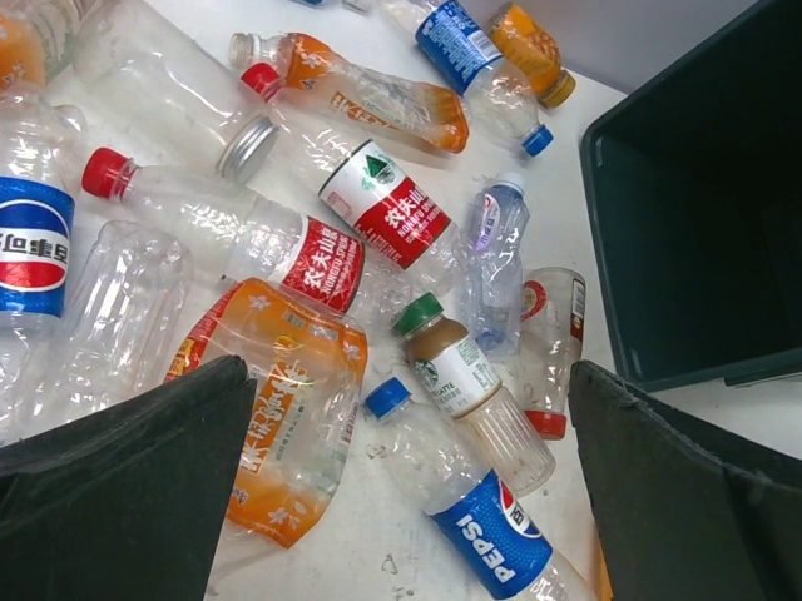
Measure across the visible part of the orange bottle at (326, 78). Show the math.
Real size ≈ 20.9 cm
Edge pixels: (230, 41), (468, 133)
Size in pixels = √((468 - 230)² + (133 - 41)²) = 255 px
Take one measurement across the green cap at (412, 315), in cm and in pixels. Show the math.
Real size ≈ 4.0 cm
Edge pixels: (394, 328), (437, 300)
Size in pixels = √((437 - 394)² + (328 - 300)²) = 51 px
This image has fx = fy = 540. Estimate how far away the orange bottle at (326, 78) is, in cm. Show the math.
Depth = focal length · real size / size in pixels = 540 · 20.9 / 255 = 44.3 cm
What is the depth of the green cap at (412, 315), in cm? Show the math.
Depth = focal length · real size / size in pixels = 540 · 4.0 / 51 = 42.4 cm
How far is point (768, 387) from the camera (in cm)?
66.7
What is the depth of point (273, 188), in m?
0.436
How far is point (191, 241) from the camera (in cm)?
35.7
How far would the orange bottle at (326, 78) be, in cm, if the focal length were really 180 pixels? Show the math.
Depth = focal length · real size / size in pixels = 180 · 20.9 / 255 = 14.8 cm
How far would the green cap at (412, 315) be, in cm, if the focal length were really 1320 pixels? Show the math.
Depth = focal length · real size / size in pixels = 1320 · 4.0 / 51 = 103.5 cm
